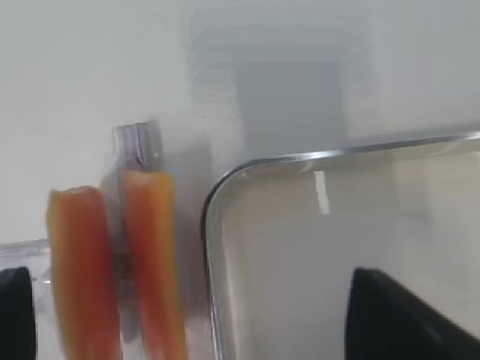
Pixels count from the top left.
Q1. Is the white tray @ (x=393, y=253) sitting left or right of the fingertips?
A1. right

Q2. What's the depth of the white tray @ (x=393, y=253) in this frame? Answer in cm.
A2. 27.3

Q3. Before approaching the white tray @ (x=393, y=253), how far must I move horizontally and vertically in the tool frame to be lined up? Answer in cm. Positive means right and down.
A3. (10.0, 7.1)

